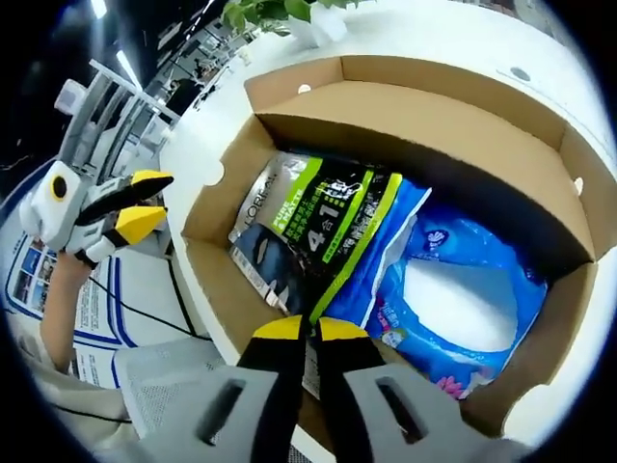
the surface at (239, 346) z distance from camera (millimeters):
107
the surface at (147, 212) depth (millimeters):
125
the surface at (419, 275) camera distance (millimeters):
107
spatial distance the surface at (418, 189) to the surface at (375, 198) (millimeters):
28
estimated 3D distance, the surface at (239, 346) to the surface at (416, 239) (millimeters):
132
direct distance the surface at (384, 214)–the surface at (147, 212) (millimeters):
173
